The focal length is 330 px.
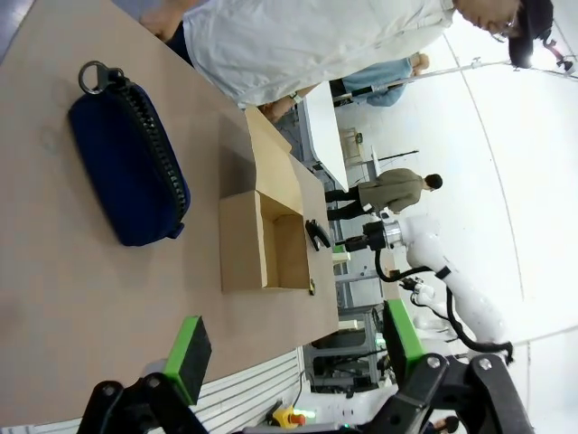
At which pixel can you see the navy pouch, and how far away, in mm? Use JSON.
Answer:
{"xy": [125, 166], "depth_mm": 349}

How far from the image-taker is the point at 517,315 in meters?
3.26

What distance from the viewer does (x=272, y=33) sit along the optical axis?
0.68 meters

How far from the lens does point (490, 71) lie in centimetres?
389.7

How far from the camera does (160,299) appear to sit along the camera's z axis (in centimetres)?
43.6

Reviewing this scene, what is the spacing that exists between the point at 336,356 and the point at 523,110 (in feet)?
13.42

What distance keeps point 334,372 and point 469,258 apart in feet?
7.58

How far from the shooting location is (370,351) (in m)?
2.40

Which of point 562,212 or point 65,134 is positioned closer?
point 65,134

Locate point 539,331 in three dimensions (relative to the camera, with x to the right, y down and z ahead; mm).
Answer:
(3108, 1363, 3066)

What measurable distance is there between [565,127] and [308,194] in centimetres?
452.4

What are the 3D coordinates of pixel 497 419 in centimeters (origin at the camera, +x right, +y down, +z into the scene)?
(5.8, 5.6, 6.7)

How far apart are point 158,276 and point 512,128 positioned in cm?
477.8

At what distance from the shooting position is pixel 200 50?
0.72 metres

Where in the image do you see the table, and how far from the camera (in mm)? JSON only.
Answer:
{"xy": [73, 297], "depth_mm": 308}

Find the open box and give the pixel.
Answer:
[262,240]

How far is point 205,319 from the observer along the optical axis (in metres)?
0.52

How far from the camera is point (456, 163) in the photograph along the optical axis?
3985 mm

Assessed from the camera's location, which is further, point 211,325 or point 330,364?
point 330,364

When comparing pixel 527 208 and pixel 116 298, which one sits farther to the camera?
pixel 527 208
